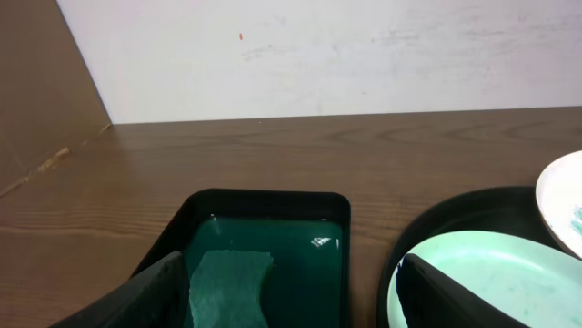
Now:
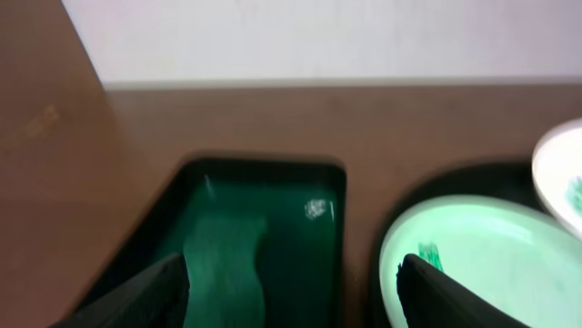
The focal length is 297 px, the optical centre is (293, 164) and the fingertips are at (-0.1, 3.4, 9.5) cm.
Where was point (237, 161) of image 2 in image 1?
[242, 195]
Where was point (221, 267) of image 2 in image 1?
[226, 307]
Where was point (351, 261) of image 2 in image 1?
[358, 297]
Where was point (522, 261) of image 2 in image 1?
[533, 291]
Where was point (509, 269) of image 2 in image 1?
[520, 300]
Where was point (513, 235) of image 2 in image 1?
[519, 263]
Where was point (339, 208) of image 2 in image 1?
[344, 241]
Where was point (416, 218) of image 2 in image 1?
[422, 250]
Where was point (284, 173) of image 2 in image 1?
[288, 206]
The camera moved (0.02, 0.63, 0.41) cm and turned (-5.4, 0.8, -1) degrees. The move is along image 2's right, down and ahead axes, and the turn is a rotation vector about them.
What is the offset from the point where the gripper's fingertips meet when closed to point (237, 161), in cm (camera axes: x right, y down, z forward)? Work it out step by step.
Match in image 1: (242, 195)
Lens distortion: small
With the camera's turn undone = (242, 195) rotated by (5.4, -0.8, 1) degrees = (238, 166)
Parallax in y = 166 - 161 = 5 px, too small to triangulate
Depth ≈ 33.9 cm
Right of the camera = (x - centre x) · depth / focal length = (237 - 293) · 33.9 / 297 = -6.4 cm
Down from the camera = (y - centre y) · depth / focal length = (161 - 164) · 33.9 / 297 = -0.3 cm
Offset = (right, down, depth) - fingertips = (-6.4, -0.3, 33.9) - (-0.1, 3.4, 9.5) = (-6.3, -3.7, 24.4) cm
Would closing now pinch that exact spot? no
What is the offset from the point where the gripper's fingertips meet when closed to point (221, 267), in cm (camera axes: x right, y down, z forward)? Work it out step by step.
Match in image 1: (226, 307)
Lens distortion: small
With the camera's turn undone = (226, 307) rotated by (5.4, -0.8, 1) degrees = (222, 273)
Parallax in y = 273 - 267 = 6 px, too small to triangulate
Depth ≈ 26.6 cm
Right of the camera = (x - centre x) · depth / focal length = (221 - 293) · 26.6 / 297 = -6.4 cm
Down from the camera = (y - centre y) · depth / focal length = (267 - 164) · 26.6 / 297 = 9.2 cm
Offset = (right, down, depth) - fingertips = (-6.4, 9.2, 26.6) - (-0.1, 3.4, 9.5) = (-6.3, 5.8, 17.1) cm
Would closing now pinch that exact spot? no
